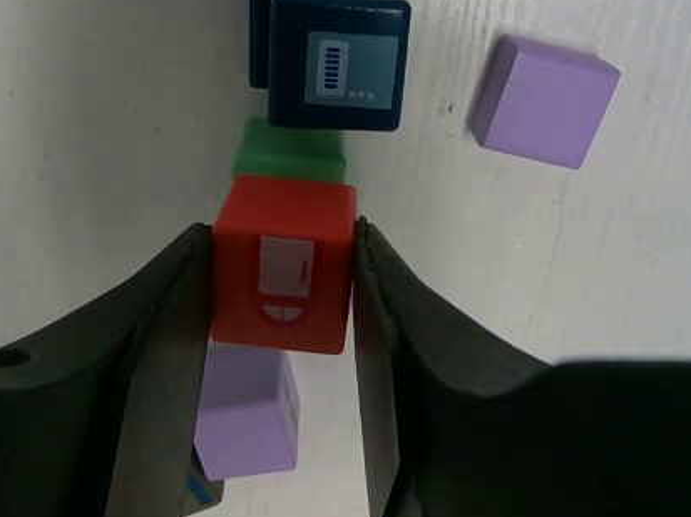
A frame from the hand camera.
Question: Which way should the gripper drift, left or right, to steer clear of the purple cube @ <542, 96>?
Answer: left

Question: Claim one: the blue block @ <338, 40> sits left of the purple cube @ <542, 96>. Claim two: the blue block @ <338, 40> sits right of the purple cube @ <542, 96>. Which claim is true, the first claim or the second claim?
Answer: the first claim

